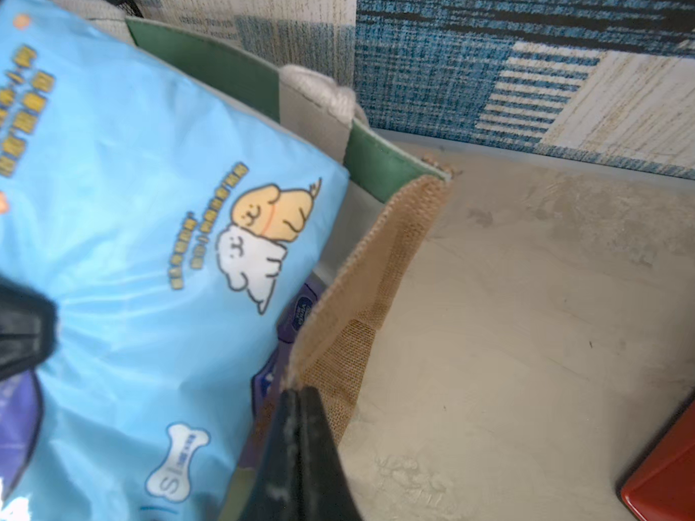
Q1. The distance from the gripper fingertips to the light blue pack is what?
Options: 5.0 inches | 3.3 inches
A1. 3.3 inches

